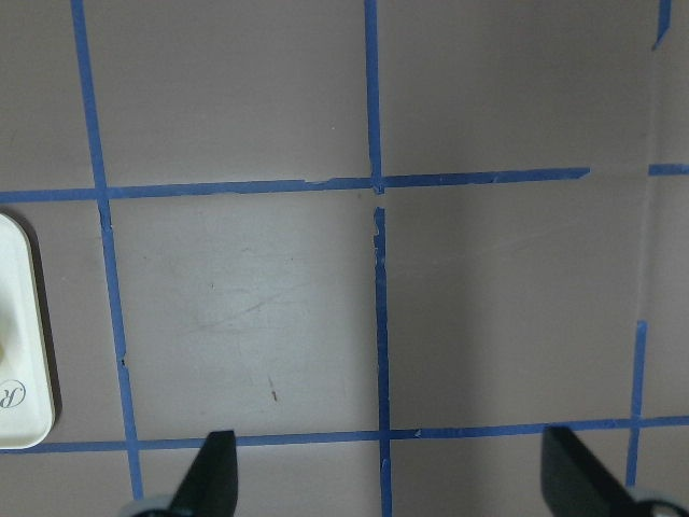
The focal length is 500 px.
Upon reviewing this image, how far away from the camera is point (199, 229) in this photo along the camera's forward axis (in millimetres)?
441

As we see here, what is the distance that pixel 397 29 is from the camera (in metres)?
0.413

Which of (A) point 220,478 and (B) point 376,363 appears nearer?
(A) point 220,478

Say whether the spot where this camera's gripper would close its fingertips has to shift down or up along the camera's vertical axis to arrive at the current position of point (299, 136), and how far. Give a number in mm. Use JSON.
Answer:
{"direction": "up", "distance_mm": 164}

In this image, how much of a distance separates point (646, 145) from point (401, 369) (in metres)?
0.293

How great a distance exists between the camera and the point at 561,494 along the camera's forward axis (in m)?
0.132

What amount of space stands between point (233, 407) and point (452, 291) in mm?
233

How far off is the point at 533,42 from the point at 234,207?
11.37 inches

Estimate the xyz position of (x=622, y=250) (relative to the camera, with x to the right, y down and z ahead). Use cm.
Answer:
(24.8, -0.9, 44.9)

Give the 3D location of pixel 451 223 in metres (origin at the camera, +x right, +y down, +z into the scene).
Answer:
(0.092, -0.033, 0.443)

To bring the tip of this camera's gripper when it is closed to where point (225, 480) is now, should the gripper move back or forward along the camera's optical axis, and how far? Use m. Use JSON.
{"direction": "back", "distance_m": 0.027}

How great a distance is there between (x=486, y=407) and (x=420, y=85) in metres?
0.301

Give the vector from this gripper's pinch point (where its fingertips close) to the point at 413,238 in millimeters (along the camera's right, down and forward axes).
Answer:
(47, -77, 285)

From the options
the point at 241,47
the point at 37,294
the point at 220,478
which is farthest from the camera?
the point at 37,294

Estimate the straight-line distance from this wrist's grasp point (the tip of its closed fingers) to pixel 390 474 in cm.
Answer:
36.0

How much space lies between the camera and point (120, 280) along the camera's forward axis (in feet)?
1.471

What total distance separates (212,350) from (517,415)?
0.294 metres

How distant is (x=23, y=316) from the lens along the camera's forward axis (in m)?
0.449

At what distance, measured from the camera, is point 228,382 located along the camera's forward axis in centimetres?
46.7

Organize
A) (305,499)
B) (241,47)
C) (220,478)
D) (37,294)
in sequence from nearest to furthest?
1. (220,478)
2. (241,47)
3. (37,294)
4. (305,499)

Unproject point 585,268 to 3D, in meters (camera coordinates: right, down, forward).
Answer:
(0.215, 0.007, 0.451)

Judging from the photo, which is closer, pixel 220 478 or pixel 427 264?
pixel 220 478

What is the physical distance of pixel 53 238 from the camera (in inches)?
17.34

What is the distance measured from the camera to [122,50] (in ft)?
1.355

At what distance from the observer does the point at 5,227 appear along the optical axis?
43.3 cm

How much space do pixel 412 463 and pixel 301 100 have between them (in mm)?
353

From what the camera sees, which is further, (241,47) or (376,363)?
(376,363)
